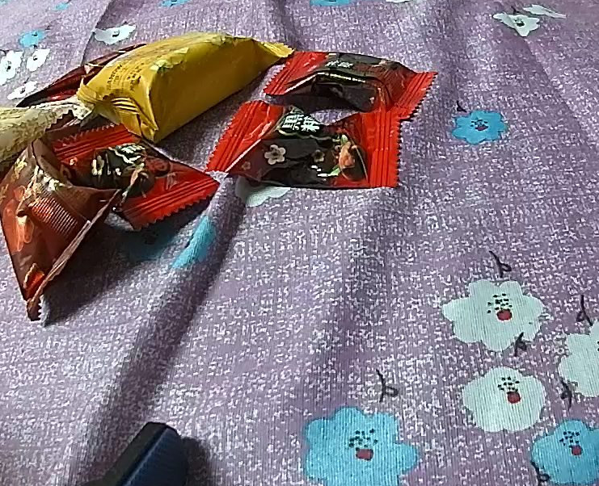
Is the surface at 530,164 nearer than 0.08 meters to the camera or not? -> no
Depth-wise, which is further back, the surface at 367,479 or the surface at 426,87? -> the surface at 426,87
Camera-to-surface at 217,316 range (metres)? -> 0.137 meters, roughly.
